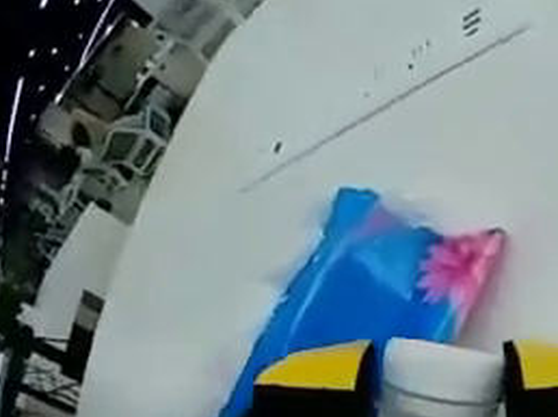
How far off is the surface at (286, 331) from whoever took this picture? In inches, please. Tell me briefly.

I'd say 6.8 in.

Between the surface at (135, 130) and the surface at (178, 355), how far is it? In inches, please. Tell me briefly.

I get 153.9 in.

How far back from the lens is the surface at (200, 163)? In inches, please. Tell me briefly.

I'd say 25.1 in.

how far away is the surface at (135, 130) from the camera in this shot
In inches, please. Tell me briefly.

158.1 in from the camera.

